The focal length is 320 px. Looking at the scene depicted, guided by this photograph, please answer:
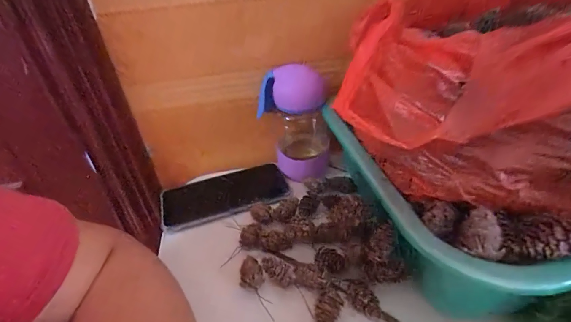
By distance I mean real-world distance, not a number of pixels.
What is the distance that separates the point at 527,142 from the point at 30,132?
1.642 ft

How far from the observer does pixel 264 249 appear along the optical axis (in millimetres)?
335

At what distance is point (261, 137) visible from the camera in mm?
454

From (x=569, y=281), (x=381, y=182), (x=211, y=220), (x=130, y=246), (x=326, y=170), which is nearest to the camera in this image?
(x=569, y=281)

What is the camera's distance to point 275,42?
469mm

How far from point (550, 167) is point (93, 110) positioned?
45.1 cm

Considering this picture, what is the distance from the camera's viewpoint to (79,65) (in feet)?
1.178

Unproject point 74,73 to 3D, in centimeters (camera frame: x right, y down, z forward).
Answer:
(-24.5, -10.1, 36.5)

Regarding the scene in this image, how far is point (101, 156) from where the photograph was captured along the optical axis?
1.376 feet

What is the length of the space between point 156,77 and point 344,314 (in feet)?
1.150

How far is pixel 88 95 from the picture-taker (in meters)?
0.381

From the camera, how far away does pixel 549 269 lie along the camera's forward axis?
0.578 ft

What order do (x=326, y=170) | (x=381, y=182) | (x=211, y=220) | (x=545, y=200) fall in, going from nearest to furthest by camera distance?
(x=545, y=200) → (x=381, y=182) → (x=211, y=220) → (x=326, y=170)

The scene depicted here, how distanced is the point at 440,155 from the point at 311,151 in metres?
0.235

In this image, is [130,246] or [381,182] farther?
[130,246]

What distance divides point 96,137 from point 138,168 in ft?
0.210

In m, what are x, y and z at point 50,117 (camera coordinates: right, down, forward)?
(-0.288, -0.053, 0.386)

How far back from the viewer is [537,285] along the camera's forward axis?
17.3 centimetres

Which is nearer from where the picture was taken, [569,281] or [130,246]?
[569,281]

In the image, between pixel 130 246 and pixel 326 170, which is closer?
pixel 130 246

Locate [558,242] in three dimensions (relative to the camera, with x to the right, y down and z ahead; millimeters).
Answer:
(154, 46, 178)

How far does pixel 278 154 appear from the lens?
0.460 metres

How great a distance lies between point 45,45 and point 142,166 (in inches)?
6.84
